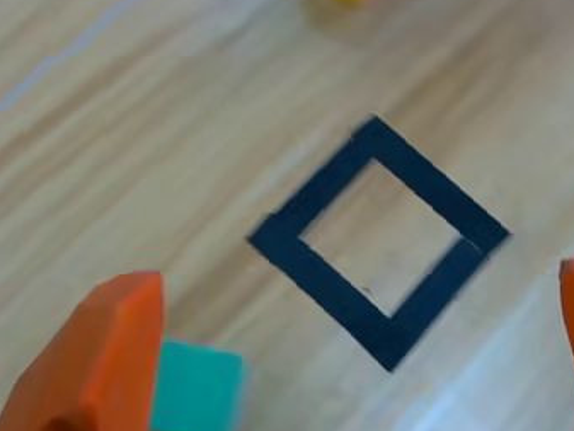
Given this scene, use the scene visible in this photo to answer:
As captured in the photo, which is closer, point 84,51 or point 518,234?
point 518,234

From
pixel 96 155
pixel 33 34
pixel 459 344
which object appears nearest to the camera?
pixel 459 344

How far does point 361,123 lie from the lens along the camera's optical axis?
14.95 inches

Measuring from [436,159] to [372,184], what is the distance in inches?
1.57

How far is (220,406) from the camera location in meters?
0.291

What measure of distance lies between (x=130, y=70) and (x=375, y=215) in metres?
0.162

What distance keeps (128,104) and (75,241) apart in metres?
0.083

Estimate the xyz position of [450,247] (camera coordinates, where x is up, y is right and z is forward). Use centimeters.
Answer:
(-1.8, 8.8, 35.6)

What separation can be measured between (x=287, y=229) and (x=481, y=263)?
10.5 cm

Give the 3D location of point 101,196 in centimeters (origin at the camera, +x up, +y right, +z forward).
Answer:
(1.0, -9.9, 36.6)

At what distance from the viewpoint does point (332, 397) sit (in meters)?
0.331

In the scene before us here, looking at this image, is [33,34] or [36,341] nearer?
[36,341]

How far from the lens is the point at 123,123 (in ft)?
1.247

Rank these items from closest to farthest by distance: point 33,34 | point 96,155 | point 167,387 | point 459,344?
point 167,387
point 459,344
point 96,155
point 33,34

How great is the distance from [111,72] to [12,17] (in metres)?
0.069

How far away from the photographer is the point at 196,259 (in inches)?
13.97

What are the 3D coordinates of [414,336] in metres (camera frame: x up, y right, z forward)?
(-0.063, 0.066, 0.341)

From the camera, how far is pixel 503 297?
1.139 feet

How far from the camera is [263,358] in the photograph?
0.338 m

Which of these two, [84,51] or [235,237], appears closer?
[235,237]

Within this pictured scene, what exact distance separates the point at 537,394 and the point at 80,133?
0.921ft

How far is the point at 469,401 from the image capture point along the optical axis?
1.083 ft

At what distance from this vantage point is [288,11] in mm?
403
